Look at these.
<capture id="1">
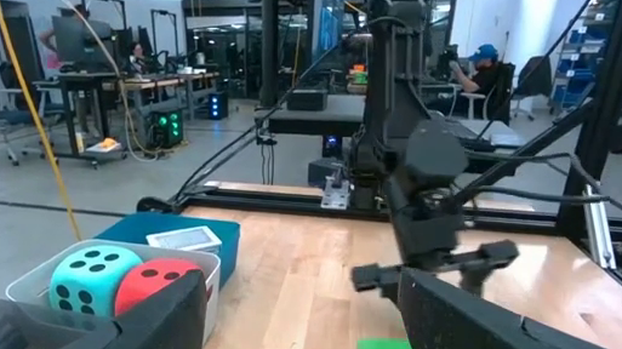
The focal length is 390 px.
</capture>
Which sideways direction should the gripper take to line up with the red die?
left
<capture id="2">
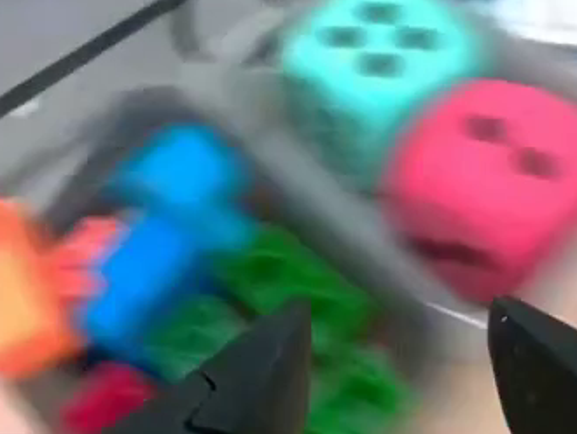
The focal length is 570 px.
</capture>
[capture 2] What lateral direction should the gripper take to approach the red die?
right
